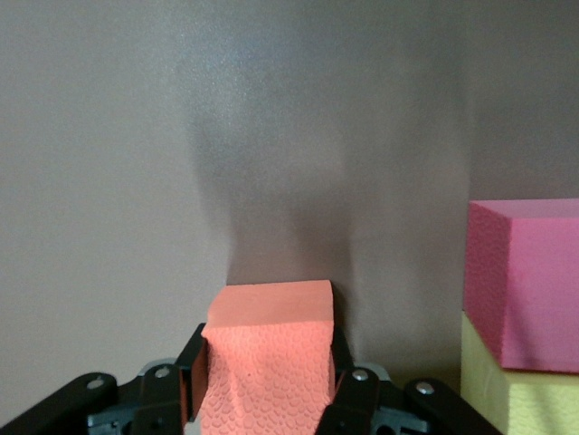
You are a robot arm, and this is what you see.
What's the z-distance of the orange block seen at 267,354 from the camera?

5.4 inches

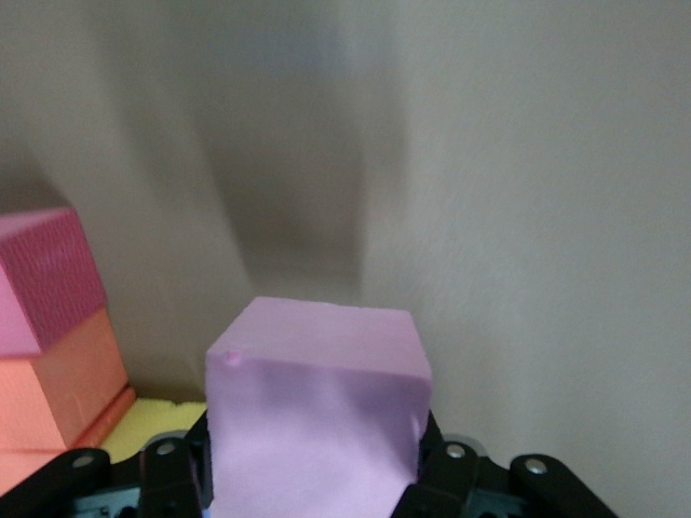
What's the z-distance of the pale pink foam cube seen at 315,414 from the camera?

4.5 inches

